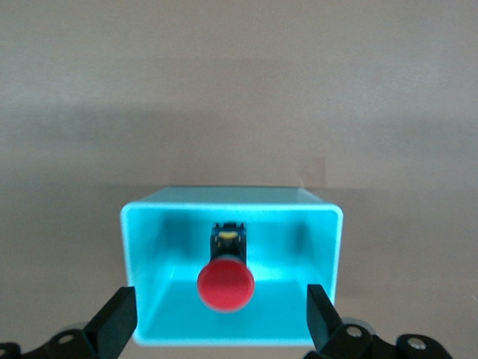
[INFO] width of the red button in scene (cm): 3.4
